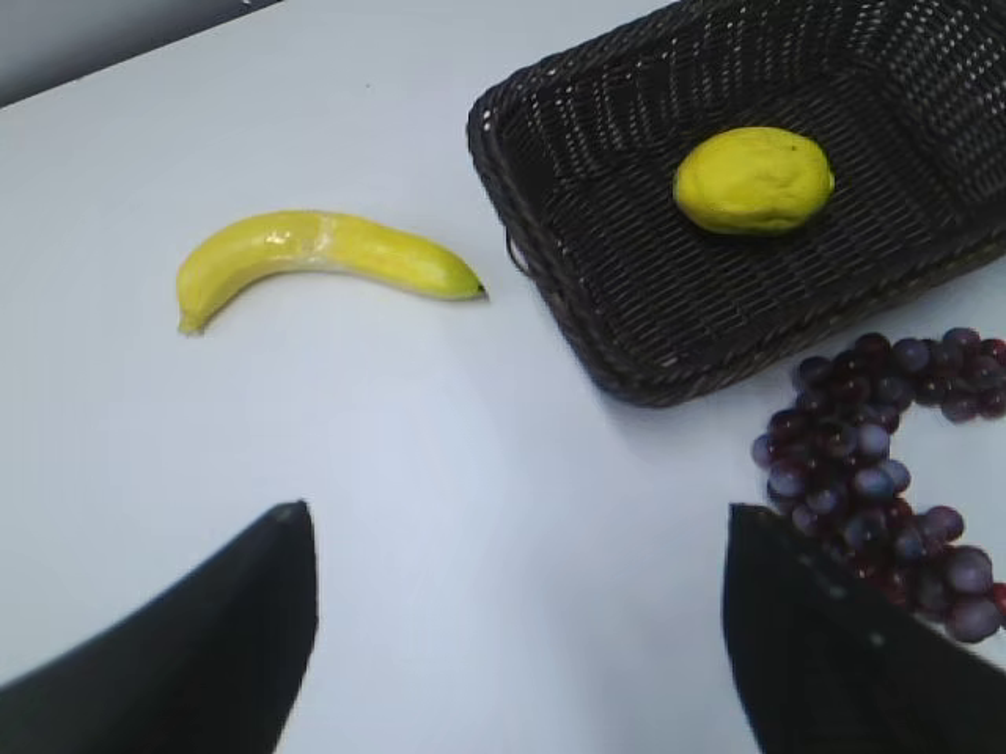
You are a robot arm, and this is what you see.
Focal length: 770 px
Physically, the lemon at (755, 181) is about 3 inches in length.
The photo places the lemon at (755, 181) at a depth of 17 inches.
